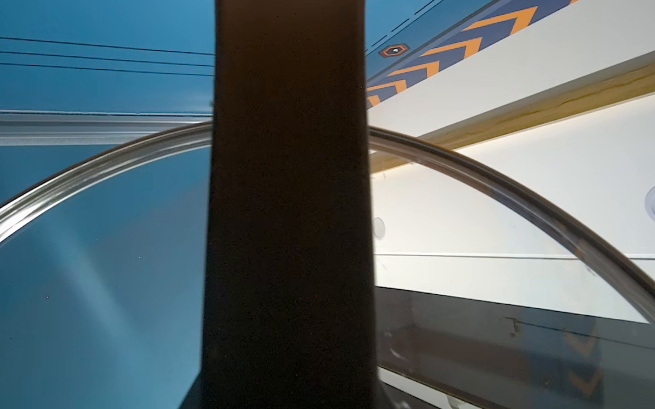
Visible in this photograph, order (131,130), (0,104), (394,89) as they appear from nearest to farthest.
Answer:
(0,104)
(131,130)
(394,89)

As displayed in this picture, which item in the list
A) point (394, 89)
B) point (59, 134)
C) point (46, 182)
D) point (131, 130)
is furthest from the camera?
point (394, 89)

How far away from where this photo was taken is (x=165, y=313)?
2.400ft

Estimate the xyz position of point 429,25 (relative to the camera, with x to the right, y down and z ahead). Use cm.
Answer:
(13.8, -23.2, 53.0)

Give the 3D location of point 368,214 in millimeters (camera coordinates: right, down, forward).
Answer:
(8, 1, 80)

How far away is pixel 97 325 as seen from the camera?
67.1 cm

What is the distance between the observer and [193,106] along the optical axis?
0.70 meters

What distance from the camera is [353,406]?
0.07 metres

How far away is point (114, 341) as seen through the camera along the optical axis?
2.245 feet

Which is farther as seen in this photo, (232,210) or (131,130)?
(131,130)

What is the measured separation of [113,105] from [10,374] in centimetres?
43.6

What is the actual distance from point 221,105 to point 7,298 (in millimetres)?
745

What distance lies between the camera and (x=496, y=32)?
1.918 ft

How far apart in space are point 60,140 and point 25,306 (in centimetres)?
26.6

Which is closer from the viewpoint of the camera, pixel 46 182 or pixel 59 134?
pixel 46 182

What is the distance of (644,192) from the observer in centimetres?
150.0

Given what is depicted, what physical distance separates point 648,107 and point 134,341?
1.74 meters

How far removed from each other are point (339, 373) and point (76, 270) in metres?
0.74

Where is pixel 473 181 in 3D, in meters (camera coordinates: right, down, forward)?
(0.064, -0.011, 0.180)

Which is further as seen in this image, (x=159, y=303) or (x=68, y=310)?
(x=159, y=303)

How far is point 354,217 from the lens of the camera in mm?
79

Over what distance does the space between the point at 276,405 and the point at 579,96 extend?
1.96 metres

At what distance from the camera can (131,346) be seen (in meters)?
0.70
